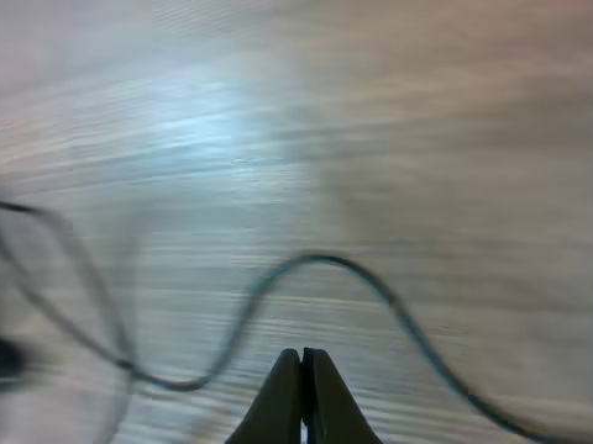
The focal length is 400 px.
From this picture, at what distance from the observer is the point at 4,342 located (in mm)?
306

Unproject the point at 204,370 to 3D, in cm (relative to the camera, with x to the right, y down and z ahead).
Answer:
(-5.2, 8.4, 22.6)

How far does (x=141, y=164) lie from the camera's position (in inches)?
9.12

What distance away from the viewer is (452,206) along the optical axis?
0.163 m

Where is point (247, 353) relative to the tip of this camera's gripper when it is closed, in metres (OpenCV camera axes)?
(-0.028, 0.035, 0.118)

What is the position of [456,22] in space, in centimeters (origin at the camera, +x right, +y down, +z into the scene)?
(6.4, -7.9, 15.6)

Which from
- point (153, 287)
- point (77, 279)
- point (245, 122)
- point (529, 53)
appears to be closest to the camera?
point (529, 53)

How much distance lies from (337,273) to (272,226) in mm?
40

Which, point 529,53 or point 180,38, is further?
point 180,38

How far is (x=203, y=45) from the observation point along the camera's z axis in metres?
0.207

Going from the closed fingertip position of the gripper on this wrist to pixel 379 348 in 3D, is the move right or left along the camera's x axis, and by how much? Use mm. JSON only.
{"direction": "right", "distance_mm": 36}

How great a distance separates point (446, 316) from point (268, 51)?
5.75 inches

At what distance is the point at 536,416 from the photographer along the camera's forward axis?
6.18 inches

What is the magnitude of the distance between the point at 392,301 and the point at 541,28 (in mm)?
122

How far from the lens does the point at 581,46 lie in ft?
0.458

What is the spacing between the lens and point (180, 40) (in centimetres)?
21.2

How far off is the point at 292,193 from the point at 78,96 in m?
0.157

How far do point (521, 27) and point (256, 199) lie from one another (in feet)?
0.437

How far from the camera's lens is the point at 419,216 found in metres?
0.169

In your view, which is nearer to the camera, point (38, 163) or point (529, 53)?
point (529, 53)

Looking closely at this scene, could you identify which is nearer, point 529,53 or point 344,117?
point 529,53

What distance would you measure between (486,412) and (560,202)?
0.091 metres

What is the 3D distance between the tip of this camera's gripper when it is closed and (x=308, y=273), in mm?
99

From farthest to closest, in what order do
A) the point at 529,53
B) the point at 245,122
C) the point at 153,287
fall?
the point at 153,287
the point at 245,122
the point at 529,53

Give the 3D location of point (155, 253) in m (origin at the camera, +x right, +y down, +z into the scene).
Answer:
(-0.082, 0.018, 0.233)

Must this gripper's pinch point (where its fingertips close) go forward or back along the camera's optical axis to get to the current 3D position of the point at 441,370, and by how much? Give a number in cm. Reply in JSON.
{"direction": "forward", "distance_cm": 7.6}

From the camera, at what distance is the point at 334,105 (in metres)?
0.180
